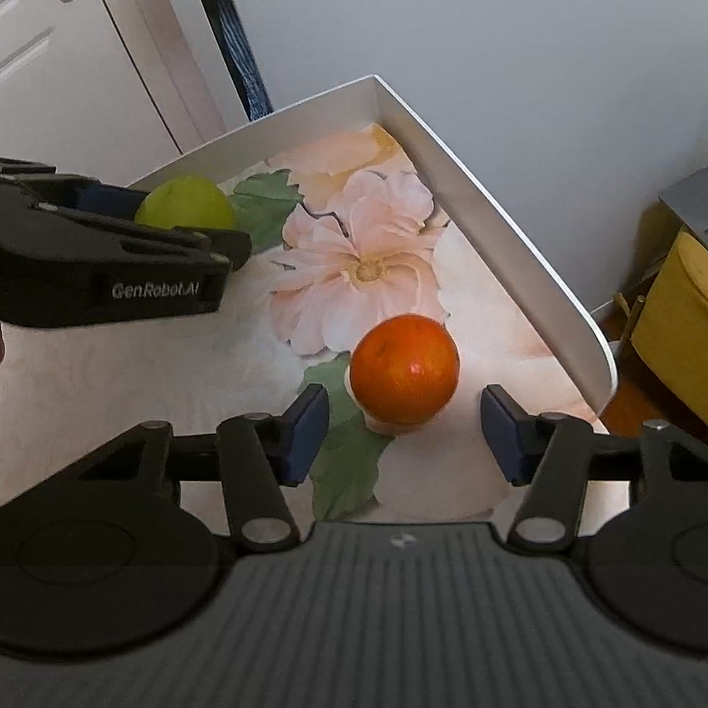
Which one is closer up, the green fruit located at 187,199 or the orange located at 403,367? The orange
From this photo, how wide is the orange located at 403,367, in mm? Approx. 39 mm
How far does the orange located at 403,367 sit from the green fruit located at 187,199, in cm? Approx. 12.6 cm
